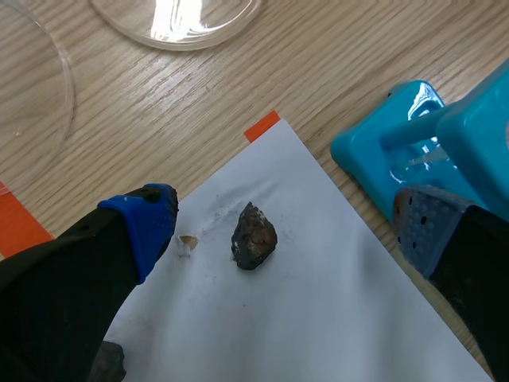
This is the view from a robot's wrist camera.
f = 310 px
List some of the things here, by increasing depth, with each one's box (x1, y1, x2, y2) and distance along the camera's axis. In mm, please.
- blue plastic stand: [331, 60, 509, 220], 126 mm
- dark brown rock: [231, 202, 278, 271], 129 mm
- orange tape: [0, 192, 53, 258], 134 mm
- clear petri dish: [0, 0, 74, 195], 137 mm
- clear petri dish: [91, 0, 262, 50], 147 mm
- orange tape: [244, 111, 281, 142], 152 mm
- white paper sheet: [107, 121, 491, 382], 154 mm

